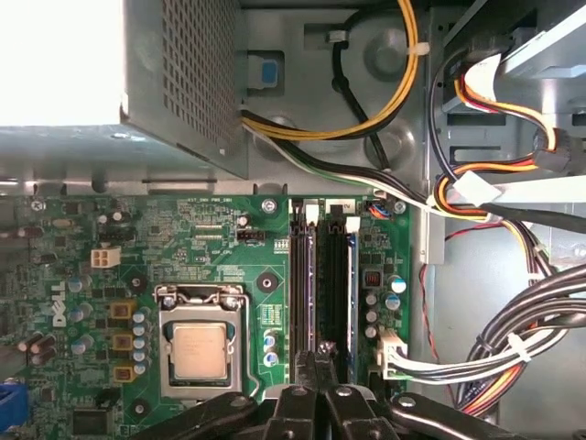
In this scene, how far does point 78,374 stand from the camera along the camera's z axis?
0.691 ft

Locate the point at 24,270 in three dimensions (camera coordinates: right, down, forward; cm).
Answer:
(-15.5, 2.7, 20.8)

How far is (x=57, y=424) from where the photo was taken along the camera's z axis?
0.212 metres

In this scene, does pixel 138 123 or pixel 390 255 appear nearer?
pixel 138 123

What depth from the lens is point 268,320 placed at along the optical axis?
0.678ft

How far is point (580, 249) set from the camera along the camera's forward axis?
14.9 centimetres

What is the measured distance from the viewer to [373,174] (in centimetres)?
19.9

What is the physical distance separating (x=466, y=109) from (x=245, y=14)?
0.136m

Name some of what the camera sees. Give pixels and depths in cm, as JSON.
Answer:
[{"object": "processor socket", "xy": [203, 346], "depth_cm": 20.3}, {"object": "green motherboard", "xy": [205, 237], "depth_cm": 20.6}, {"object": "grey power supply", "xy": [173, 82], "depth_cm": 8.7}]

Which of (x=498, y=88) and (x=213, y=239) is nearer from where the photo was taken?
(x=498, y=88)

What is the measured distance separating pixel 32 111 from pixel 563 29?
0.143 meters

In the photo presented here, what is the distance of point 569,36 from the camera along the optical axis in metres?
0.110

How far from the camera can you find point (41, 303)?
0.209 m

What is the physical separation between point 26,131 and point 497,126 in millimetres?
218

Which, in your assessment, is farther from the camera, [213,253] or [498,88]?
[213,253]

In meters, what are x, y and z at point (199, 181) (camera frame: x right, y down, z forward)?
(-0.053, -0.025, 0.207)

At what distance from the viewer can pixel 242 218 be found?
19.9cm

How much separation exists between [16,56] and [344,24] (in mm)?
185
